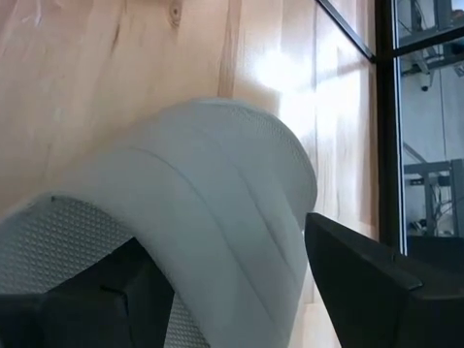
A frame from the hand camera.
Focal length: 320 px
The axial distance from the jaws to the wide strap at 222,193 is 0.8 in.
